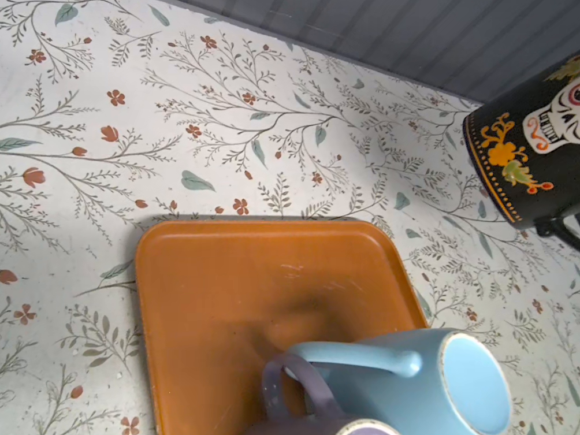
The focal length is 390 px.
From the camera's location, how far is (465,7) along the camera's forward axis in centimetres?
61.2

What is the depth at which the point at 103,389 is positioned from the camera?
0.215 meters

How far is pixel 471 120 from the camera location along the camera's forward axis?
0.357 metres

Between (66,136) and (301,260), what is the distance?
0.722 feet

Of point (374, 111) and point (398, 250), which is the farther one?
point (374, 111)

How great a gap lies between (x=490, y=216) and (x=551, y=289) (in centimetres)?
11.2

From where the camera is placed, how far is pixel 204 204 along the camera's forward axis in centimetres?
32.9

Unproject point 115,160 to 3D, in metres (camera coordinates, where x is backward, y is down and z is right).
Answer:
(-0.297, -0.044, -0.141)

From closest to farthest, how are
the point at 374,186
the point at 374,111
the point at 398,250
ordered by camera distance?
the point at 398,250 → the point at 374,186 → the point at 374,111

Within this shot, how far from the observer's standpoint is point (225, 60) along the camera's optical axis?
434 millimetres

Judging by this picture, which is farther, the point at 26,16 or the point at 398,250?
the point at 398,250

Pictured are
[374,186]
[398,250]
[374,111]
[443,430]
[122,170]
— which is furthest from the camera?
[374,111]

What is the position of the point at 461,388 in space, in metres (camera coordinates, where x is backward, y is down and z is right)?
(-0.240, 0.091, 0.092)

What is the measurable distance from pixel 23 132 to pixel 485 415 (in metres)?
0.347

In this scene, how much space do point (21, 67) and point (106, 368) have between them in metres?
0.238

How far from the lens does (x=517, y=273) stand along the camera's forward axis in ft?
1.817

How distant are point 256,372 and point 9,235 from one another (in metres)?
0.194

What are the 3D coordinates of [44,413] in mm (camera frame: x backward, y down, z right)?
(-191, 106, -140)

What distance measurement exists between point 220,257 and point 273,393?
10.5cm

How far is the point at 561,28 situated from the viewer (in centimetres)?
69.2

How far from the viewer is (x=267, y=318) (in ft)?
1.007

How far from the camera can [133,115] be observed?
1.076 ft

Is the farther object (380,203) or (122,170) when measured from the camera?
(380,203)
